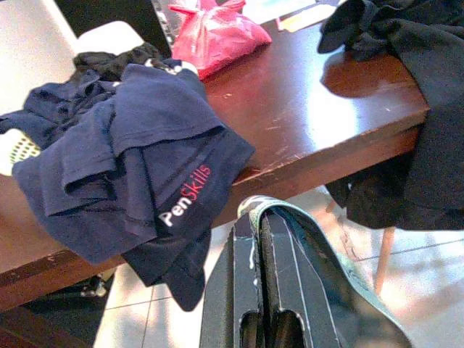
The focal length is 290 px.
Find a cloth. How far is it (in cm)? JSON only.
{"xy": [146, 164], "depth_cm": 29.2}
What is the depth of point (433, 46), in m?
0.395
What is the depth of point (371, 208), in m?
0.610
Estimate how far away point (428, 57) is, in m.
0.397
